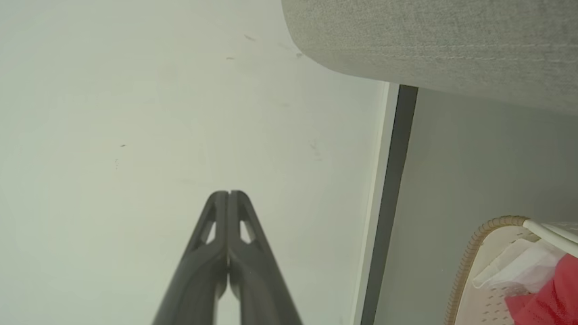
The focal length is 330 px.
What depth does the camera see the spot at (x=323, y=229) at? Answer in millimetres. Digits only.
767
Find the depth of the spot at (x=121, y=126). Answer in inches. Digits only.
22.9
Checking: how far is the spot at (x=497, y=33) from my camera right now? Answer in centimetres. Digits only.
17.4
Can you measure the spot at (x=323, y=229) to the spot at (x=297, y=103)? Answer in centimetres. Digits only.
29.6
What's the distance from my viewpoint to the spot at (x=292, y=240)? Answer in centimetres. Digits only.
75.9
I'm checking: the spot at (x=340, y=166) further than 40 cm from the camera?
yes
